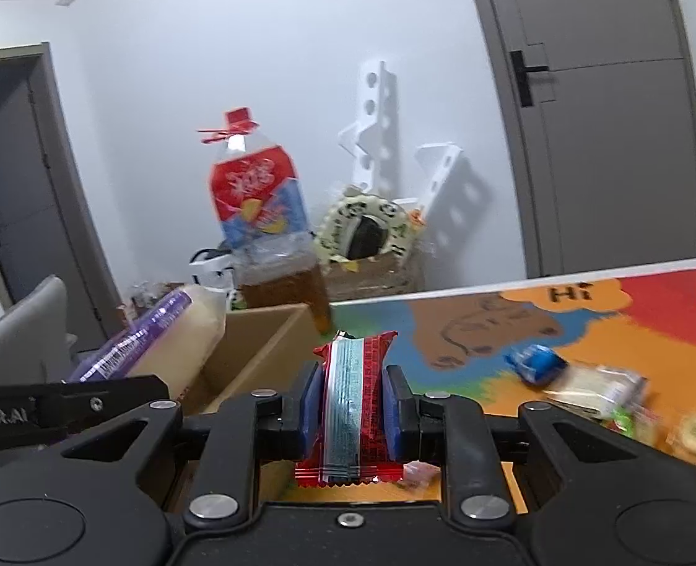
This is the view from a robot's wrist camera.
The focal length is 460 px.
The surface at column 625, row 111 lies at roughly 150.9 cm from the camera.
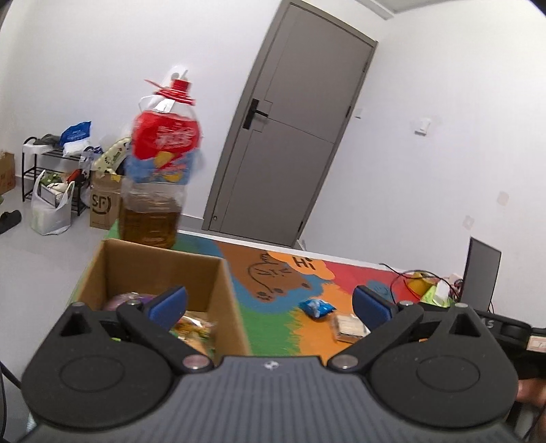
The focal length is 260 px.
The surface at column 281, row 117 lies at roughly 175.2 cm from the camera.
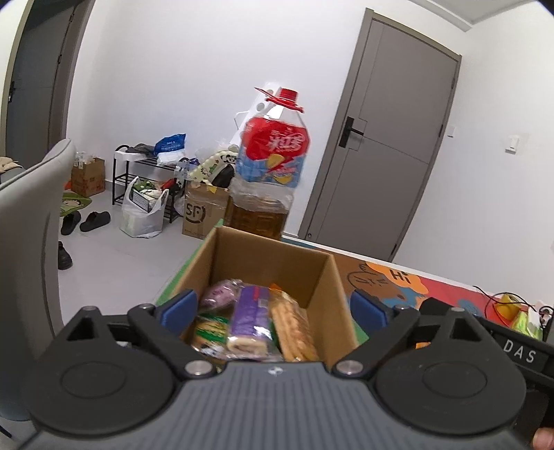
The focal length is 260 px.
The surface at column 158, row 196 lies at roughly 159.0 cm from the camera.
